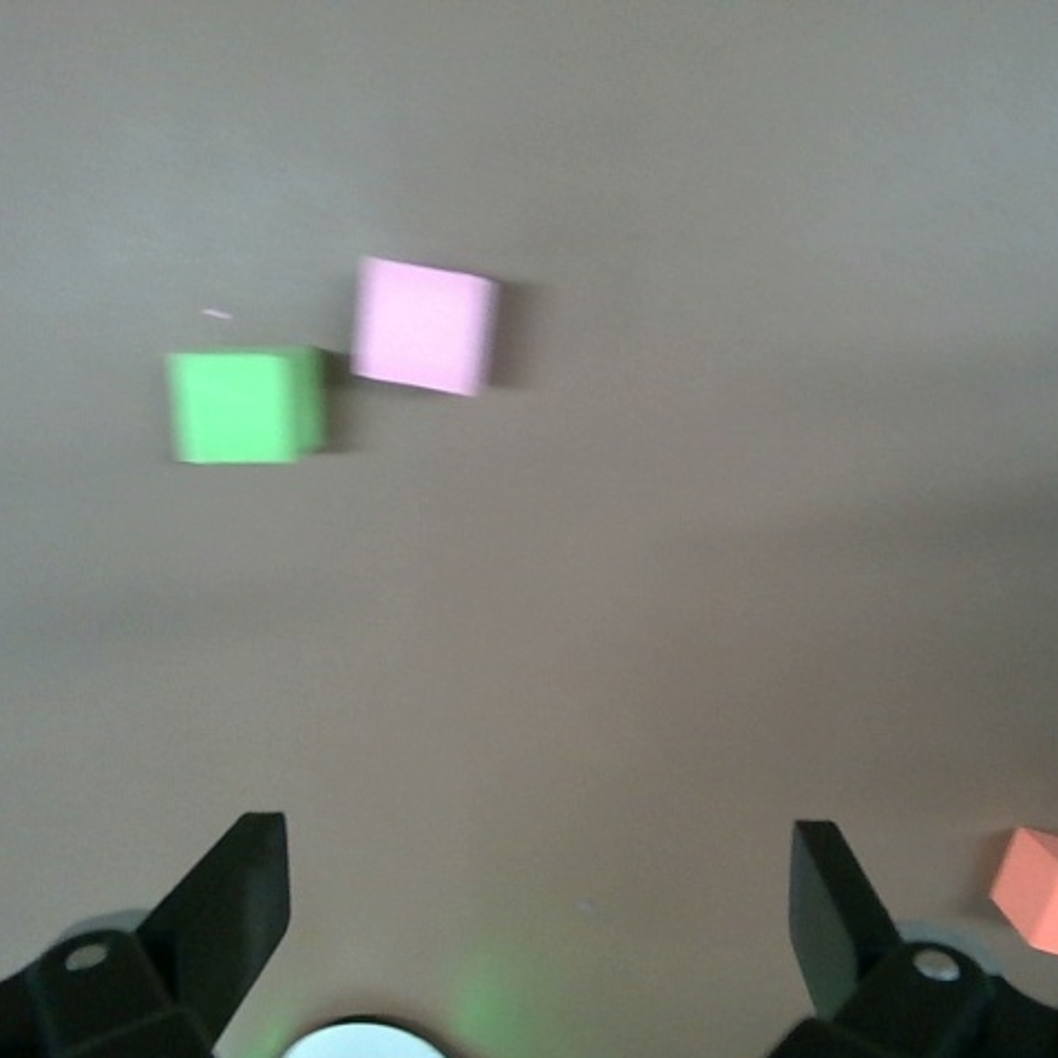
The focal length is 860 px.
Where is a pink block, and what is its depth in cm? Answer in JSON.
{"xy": [422, 319], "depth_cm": 45.8}
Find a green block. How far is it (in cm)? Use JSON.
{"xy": [246, 407], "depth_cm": 47.1}
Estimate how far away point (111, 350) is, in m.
0.520
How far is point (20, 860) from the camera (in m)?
0.619
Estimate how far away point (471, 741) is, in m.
0.594
